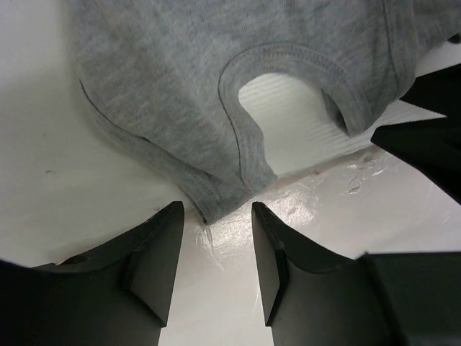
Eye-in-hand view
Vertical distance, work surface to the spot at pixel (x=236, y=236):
0 centimeters
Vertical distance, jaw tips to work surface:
2 centimeters
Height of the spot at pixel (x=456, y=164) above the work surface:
6 centimeters
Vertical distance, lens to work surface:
14 centimeters
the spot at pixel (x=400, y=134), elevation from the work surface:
4 centimeters
